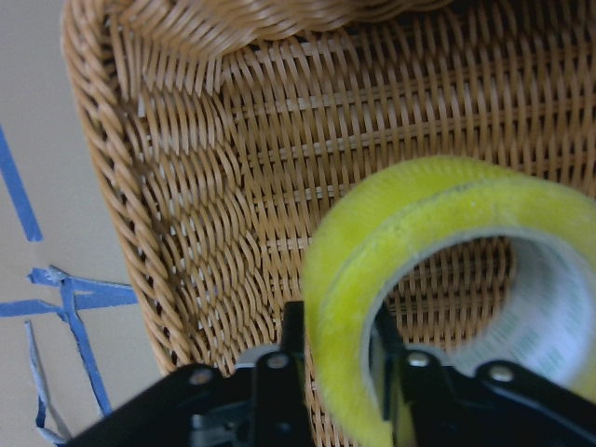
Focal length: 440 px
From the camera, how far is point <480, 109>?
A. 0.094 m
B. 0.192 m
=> B
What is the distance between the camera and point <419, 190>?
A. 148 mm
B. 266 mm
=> A
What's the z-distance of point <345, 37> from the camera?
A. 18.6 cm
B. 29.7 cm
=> A
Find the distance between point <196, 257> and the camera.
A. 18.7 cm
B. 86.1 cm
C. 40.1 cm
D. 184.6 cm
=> A
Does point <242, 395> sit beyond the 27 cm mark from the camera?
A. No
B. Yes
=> A
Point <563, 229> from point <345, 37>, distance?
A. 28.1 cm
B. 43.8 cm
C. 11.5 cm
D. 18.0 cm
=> C
